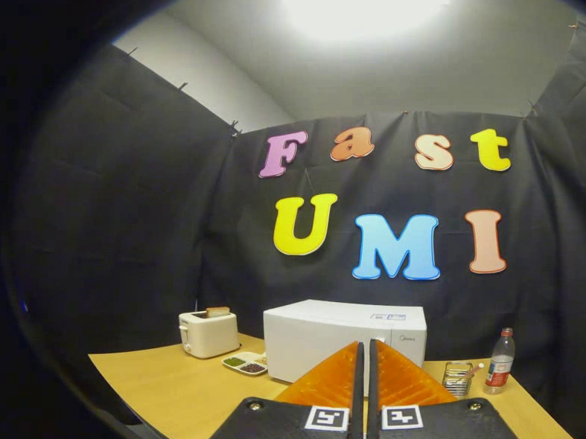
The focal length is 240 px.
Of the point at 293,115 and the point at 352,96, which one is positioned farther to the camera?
the point at 293,115

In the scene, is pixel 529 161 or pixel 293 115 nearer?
pixel 529 161

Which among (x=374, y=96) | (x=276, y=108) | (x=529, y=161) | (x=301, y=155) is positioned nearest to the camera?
(x=529, y=161)

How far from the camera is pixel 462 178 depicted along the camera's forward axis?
0.861 metres

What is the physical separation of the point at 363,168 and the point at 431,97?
189.1cm

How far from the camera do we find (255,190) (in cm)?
133.8

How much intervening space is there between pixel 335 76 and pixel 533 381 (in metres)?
3.195

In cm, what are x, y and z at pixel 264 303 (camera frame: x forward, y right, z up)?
(106.1, -14.9, -42.6)

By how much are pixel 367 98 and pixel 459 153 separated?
191.3 cm

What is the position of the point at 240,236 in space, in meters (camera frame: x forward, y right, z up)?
(1.252, -0.275, -0.096)

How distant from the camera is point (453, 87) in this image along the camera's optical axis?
1.762 metres

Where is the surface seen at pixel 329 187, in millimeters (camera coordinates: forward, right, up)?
(1130, 165, 175)

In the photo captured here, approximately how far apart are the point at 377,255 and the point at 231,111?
2102mm

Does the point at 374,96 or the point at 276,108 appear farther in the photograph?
the point at 276,108

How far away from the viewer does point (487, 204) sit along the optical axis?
76.8cm

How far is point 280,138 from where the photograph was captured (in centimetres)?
143.6

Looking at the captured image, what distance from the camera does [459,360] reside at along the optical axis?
1.925ft

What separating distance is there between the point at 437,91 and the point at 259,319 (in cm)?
276.8

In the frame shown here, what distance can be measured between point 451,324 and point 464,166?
79.5cm

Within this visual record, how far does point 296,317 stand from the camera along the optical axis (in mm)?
542

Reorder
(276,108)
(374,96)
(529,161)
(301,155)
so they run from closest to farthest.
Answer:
(529,161) → (301,155) → (374,96) → (276,108)

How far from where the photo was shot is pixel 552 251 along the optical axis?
1.752 ft

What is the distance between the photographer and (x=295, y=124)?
1.446m
